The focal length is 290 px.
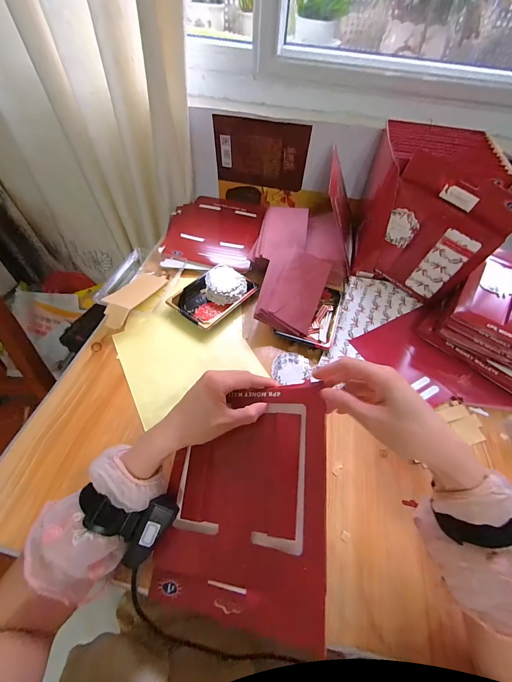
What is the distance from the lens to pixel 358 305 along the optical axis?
2.003 feet

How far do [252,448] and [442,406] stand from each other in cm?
34.4

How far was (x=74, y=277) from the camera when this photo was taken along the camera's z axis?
47.48 inches

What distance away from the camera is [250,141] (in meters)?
0.722

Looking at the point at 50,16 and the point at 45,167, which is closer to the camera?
the point at 50,16

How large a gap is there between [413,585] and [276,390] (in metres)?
0.278

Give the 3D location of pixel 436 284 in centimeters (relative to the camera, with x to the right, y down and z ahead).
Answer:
(35.7, -11.2, 57.4)

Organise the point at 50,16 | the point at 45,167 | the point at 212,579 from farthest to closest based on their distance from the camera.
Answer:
1. the point at 45,167
2. the point at 50,16
3. the point at 212,579

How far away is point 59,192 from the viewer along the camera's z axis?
0.882m

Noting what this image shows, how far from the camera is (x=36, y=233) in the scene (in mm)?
1060

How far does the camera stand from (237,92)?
71.2cm

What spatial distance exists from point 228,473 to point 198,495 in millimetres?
44

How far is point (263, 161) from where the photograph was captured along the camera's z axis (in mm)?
757

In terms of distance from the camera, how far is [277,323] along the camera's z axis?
536 mm

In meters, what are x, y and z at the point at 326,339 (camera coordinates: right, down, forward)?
(0.132, -0.003, 0.544)

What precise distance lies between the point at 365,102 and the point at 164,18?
1.553 ft

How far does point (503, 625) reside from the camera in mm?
234

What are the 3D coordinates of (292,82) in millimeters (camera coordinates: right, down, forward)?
(84, -601, 675)

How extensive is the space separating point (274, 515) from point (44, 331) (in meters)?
1.151

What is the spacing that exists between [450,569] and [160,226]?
93.8 centimetres

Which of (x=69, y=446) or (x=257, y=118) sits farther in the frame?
(x=257, y=118)

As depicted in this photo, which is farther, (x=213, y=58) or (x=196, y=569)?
(x=213, y=58)

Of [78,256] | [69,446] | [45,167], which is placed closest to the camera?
[69,446]
